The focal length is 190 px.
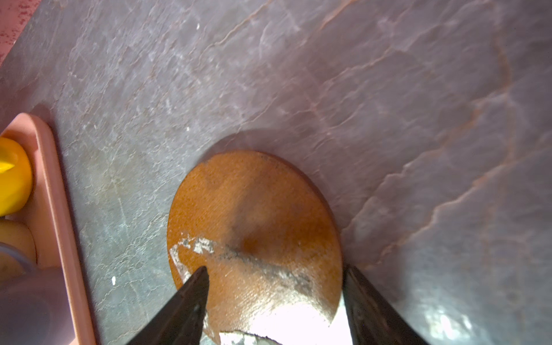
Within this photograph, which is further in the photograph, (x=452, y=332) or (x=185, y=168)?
(x=185, y=168)

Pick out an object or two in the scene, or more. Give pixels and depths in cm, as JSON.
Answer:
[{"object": "amber disc", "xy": [253, 203], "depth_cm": 10.3}]

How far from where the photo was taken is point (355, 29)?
9.1 centimetres

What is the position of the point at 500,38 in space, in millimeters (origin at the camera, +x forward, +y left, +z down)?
(73, -84, -47)

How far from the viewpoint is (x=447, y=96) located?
0.080 metres

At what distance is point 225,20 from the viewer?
11.5 centimetres

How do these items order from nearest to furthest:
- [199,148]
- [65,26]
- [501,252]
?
[501,252] < [199,148] < [65,26]

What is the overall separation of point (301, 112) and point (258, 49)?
1.70 inches

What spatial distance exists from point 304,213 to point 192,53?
119 mm

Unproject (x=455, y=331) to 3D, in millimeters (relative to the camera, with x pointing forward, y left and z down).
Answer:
(84, -75, 62)

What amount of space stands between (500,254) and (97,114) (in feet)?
0.893

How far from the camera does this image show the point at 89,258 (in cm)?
18.4

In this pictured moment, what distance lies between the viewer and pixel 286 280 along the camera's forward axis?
0.099 m

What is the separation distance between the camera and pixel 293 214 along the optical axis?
0.097 m

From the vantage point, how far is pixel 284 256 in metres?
0.098

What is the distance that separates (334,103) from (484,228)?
0.077m

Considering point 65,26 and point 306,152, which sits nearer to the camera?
point 306,152

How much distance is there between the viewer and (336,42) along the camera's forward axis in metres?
0.094
